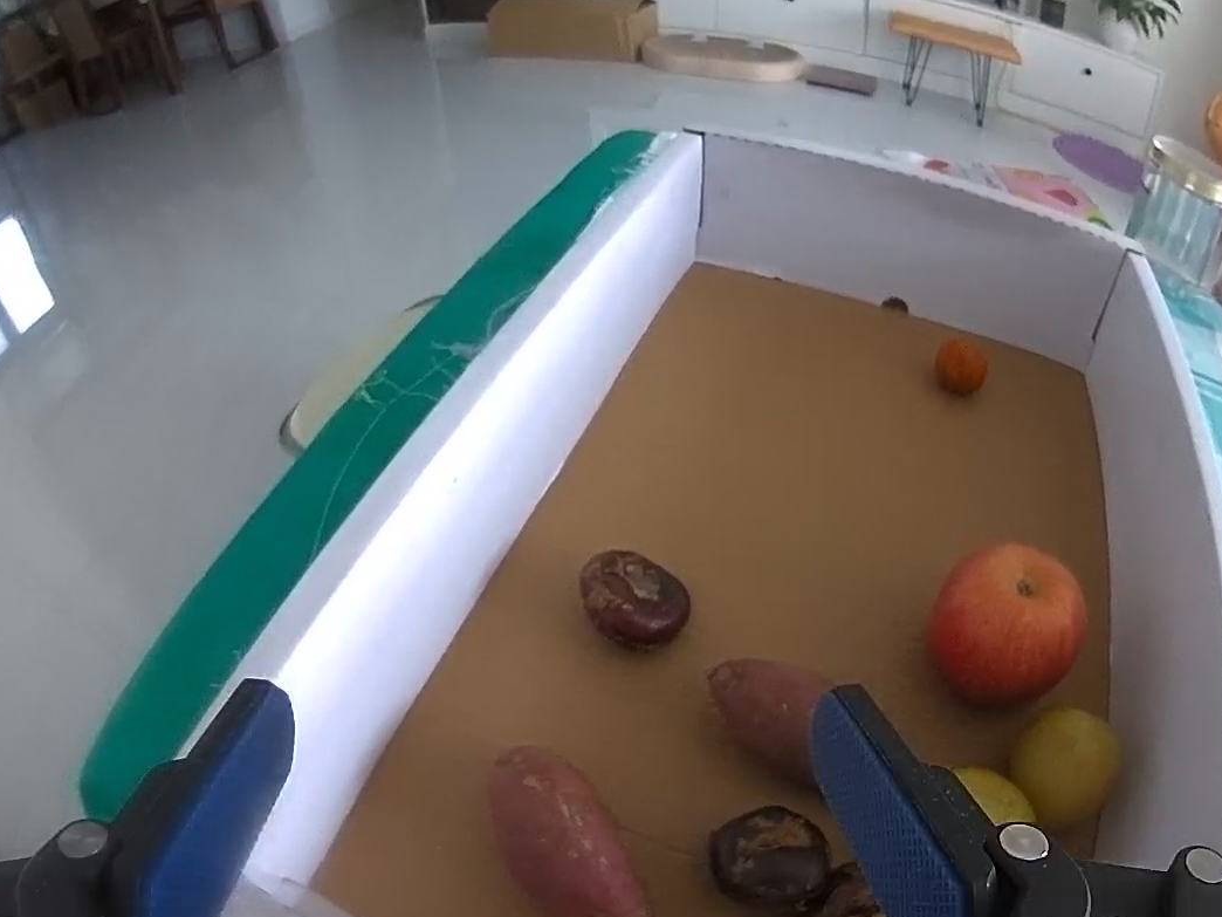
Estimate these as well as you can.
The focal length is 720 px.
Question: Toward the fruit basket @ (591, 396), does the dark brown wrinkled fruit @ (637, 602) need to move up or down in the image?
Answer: Up.

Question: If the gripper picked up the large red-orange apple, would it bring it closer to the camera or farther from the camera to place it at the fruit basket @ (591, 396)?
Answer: Farther.

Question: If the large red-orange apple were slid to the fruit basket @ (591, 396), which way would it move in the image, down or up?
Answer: Up.

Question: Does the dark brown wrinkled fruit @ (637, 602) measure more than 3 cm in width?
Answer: Yes.

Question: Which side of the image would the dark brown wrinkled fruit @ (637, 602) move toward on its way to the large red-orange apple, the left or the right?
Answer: Right.

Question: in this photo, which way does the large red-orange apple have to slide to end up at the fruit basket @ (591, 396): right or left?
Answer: Left.

